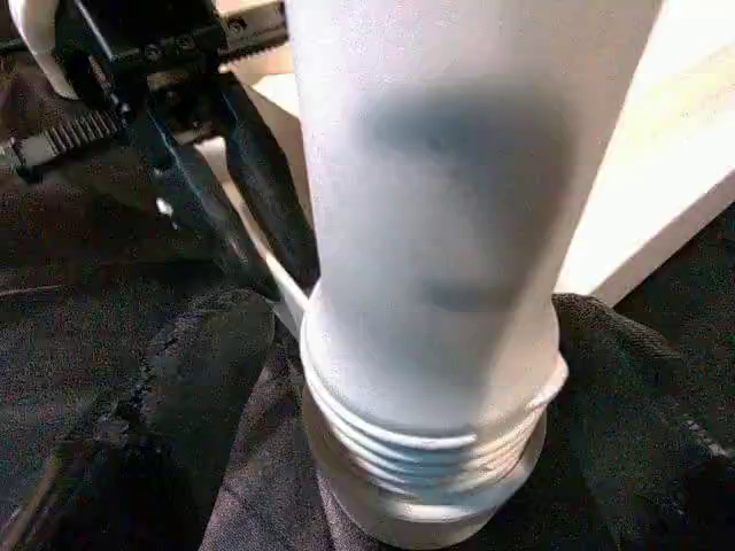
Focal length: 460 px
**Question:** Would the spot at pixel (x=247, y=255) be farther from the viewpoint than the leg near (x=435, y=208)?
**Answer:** Yes

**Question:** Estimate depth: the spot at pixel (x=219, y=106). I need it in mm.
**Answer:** Around 175 mm

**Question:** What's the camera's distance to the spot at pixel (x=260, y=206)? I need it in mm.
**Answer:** Around 168 mm

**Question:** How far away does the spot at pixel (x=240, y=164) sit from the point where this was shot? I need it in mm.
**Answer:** Around 171 mm

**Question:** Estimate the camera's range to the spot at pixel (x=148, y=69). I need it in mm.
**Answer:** Around 159 mm

